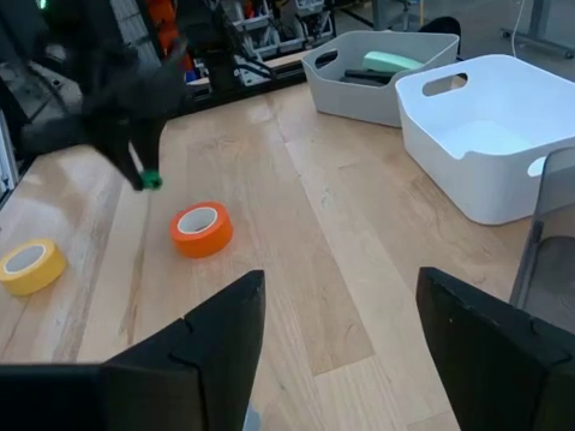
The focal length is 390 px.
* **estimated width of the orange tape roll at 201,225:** 58 mm
